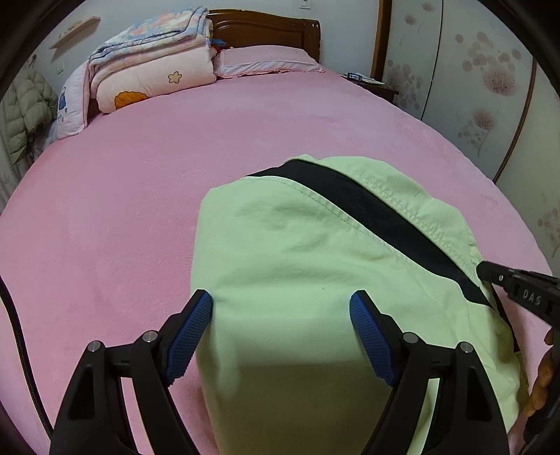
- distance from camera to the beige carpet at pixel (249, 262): no beige carpet in view
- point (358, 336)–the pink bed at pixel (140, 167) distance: 0.403 m
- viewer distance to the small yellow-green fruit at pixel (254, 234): small yellow-green fruit not found
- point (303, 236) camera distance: 0.135 m
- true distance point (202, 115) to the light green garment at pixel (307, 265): 0.534 m
